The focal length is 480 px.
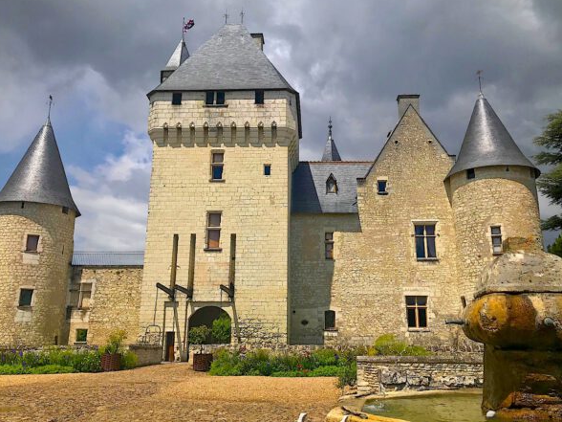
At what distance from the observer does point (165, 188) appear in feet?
63.4

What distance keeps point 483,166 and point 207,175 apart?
1070cm

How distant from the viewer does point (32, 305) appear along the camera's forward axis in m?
19.3

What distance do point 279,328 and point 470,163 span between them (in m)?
9.68

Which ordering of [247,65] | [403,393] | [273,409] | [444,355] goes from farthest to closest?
[247,65], [444,355], [273,409], [403,393]

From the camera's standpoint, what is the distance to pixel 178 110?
65.2 feet

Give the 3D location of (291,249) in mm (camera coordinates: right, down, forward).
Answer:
(463, 1596, 20094)

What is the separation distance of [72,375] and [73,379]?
0.96 meters

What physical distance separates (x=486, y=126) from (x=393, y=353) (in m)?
11.3

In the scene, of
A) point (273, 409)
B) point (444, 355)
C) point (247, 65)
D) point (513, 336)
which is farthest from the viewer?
point (247, 65)

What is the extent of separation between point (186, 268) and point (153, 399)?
10.0 m

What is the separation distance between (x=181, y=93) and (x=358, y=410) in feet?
58.3

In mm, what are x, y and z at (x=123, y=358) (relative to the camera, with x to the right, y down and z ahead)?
(-4630, 4334, 14280)

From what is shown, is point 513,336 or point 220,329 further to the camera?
point 220,329

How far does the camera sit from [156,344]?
16.7 meters

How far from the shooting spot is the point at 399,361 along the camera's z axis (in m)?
9.97

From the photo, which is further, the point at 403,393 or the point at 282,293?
the point at 282,293

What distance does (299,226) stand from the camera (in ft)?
67.0

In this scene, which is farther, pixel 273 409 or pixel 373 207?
pixel 373 207

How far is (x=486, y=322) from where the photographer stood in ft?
13.7

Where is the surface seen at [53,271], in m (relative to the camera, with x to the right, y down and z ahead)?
(-9.41, 2.48, 20.03)

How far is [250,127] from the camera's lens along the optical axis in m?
19.6

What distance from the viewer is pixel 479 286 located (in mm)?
4690
